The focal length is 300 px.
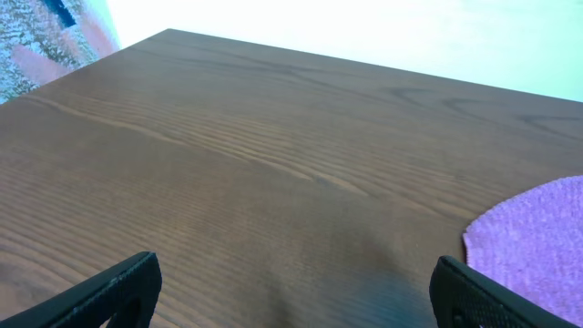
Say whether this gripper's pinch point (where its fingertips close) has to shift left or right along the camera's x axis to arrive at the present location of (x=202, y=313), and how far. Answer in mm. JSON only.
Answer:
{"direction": "left", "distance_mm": 67}

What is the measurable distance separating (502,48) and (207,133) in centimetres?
50.7

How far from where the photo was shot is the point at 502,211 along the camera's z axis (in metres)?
0.303

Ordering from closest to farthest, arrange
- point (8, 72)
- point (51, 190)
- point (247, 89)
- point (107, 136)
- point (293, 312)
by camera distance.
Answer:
point (293, 312), point (51, 190), point (107, 136), point (247, 89), point (8, 72)

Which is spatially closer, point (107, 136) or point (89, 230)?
point (89, 230)

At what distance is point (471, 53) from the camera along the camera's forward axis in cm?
51.9

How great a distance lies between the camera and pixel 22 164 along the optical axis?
333 mm

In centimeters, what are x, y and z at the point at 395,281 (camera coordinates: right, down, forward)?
(8.5, 9.7, 24.5)

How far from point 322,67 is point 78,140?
1.319 feet

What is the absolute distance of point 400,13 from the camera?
0.518 metres

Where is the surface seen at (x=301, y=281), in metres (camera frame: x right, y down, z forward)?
(0.006, 0.095, 0.242)

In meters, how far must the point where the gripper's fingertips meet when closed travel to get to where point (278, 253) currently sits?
0.171

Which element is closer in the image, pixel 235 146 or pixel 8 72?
pixel 235 146

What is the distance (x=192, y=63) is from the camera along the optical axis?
1.808ft

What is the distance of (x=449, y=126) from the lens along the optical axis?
42.3cm

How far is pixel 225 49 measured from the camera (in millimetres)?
606

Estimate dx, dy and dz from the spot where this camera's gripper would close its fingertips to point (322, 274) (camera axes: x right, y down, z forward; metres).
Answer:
(0.025, 0.058, 0.151)

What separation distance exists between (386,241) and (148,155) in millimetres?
283

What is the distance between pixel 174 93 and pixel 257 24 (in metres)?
0.264

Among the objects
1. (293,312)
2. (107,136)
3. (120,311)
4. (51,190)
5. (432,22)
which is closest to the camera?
(120,311)

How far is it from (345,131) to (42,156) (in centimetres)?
37.2

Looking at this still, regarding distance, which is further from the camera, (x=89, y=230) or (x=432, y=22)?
(x=432, y=22)

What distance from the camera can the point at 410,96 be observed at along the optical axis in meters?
0.484

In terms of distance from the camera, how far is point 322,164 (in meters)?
0.351

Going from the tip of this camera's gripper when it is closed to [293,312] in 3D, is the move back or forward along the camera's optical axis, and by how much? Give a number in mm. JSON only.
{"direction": "forward", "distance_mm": 128}

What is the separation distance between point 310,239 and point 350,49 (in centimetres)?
44.2

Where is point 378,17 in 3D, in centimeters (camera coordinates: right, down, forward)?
(15.3, -26.7, 53.5)
